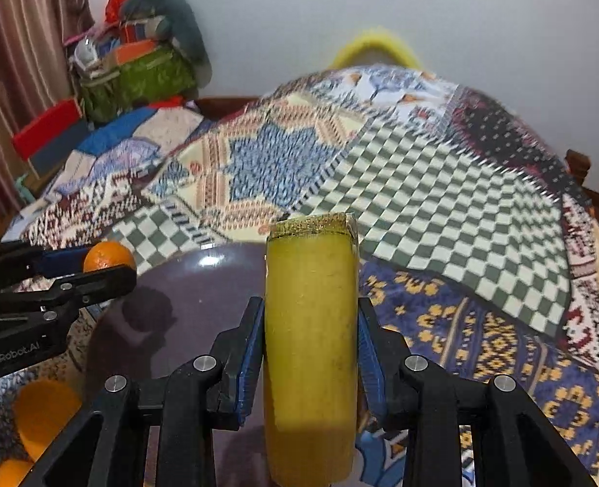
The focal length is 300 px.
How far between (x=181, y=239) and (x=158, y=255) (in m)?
0.027

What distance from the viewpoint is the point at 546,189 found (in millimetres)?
271

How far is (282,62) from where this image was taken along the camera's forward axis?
1.226 meters

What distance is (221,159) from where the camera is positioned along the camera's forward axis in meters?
0.337

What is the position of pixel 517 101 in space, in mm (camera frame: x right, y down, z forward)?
(896, -580, 894)

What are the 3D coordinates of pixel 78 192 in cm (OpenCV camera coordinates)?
(-27.4, -6.1, 29.6)

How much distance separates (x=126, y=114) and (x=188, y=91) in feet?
2.431

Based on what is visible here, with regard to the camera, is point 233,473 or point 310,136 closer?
point 233,473

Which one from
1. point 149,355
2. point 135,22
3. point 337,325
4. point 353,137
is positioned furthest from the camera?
point 135,22

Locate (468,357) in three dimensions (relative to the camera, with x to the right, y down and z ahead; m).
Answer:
(0.107, 0.074, 0.161)

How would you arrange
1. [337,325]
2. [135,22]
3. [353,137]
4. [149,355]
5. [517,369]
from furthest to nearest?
[135,22], [353,137], [149,355], [517,369], [337,325]

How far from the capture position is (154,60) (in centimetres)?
115.2

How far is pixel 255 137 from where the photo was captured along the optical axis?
35.1 centimetres

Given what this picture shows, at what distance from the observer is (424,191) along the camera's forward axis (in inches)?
10.85

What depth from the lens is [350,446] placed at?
3.62 inches

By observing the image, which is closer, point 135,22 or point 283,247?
point 283,247

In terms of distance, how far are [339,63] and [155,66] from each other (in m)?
0.892

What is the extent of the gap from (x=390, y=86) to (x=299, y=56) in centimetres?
101.9

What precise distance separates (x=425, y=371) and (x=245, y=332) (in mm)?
58

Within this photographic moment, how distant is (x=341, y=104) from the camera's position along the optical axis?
363mm

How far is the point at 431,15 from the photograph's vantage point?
0.814 meters

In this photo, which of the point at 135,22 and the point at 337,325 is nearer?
the point at 337,325

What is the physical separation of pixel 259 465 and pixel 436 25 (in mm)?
1301
